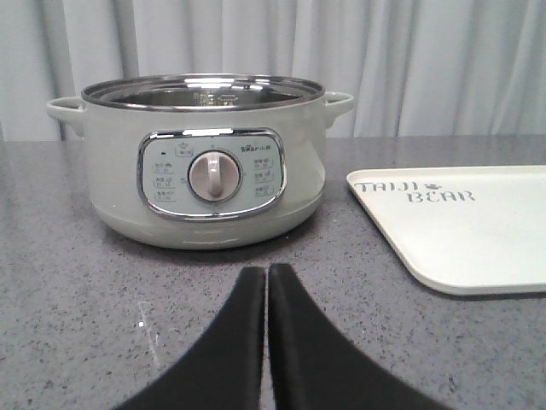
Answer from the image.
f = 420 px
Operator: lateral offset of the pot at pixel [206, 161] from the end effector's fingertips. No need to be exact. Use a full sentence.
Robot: To line the gripper up with the pot at pixel [206, 161], it needs to move 4 centimeters left.
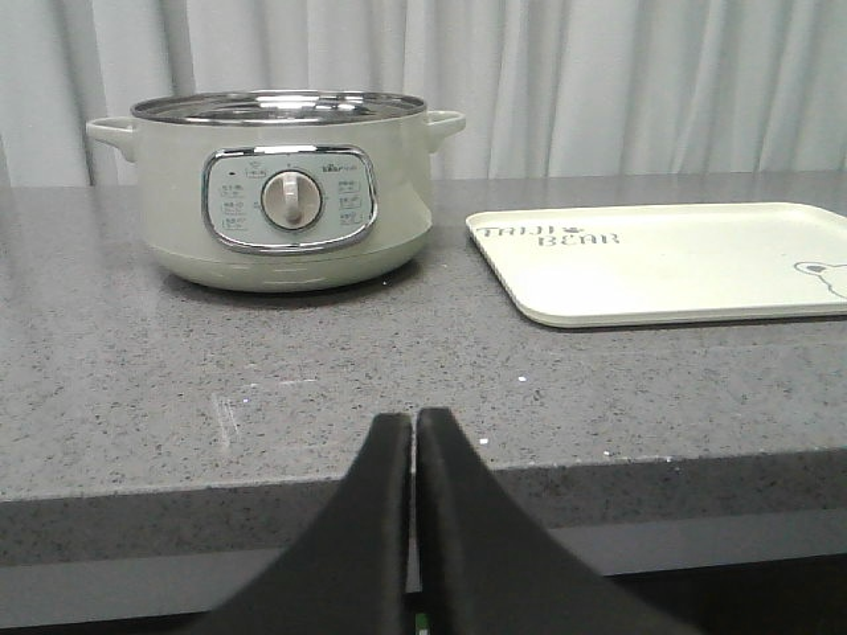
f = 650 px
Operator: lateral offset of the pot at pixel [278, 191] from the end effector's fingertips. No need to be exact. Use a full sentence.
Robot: To line the gripper up with the pot at pixel [278, 191], it needs to move 8 centimeters left.
